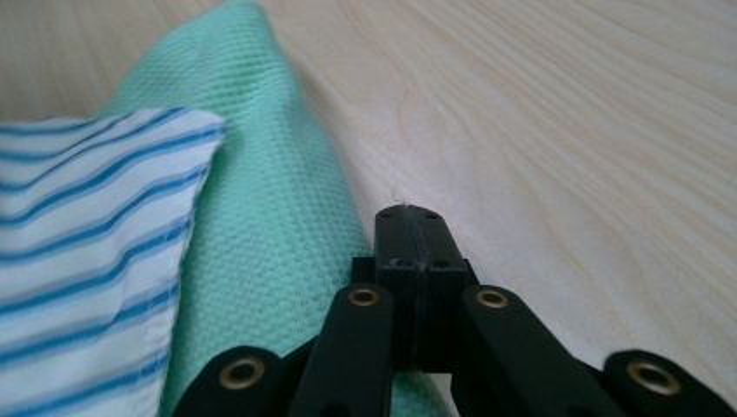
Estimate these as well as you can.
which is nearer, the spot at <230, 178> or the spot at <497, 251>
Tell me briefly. Pretty sure it's the spot at <230, 178>.
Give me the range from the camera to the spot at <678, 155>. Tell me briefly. 135 mm or so.
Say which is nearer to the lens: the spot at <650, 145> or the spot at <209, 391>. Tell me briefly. Pretty sure it's the spot at <209, 391>.
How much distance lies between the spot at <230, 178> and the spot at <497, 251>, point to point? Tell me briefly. Roughly 84 mm in a straight line.
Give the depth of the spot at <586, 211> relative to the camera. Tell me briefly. 127 mm or so.
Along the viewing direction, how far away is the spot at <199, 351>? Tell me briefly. I'd estimate 73 mm.
